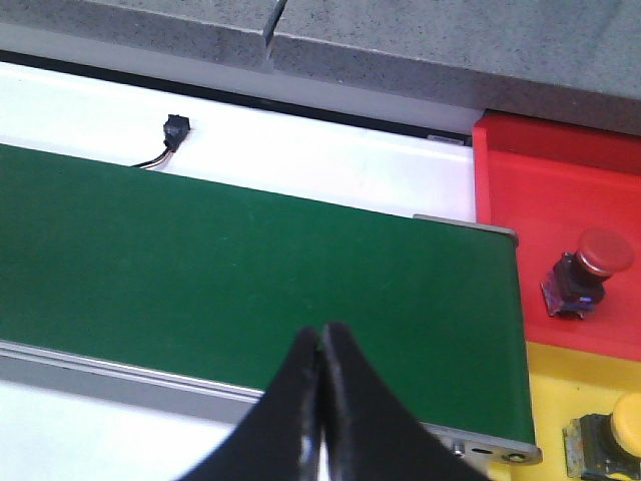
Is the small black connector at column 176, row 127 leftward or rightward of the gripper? left
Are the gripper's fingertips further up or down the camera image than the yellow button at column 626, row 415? up
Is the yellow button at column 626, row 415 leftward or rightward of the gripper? right
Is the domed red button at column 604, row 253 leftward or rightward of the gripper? right
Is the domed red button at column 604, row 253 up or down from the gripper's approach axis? down
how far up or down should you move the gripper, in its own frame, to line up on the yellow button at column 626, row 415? 0.128 m down
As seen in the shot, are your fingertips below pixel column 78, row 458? no
